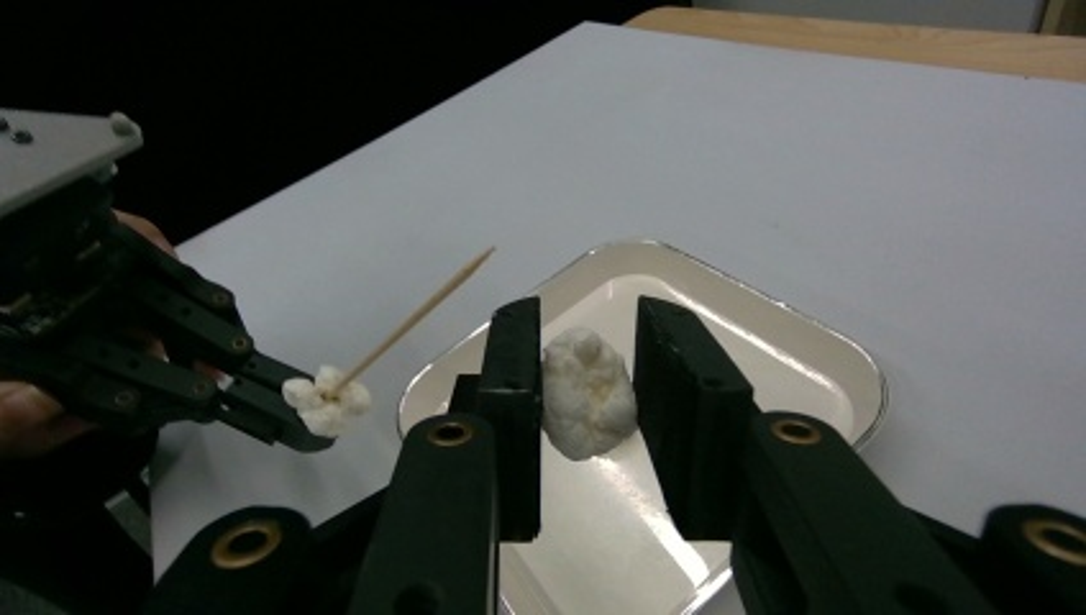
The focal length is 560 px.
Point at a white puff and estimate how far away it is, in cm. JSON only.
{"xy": [590, 403], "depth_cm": 9.4}
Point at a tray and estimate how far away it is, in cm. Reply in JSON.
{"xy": [608, 562], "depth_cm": 18.5}
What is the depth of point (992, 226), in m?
0.24
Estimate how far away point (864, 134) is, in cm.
31.6
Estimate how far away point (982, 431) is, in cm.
18.3
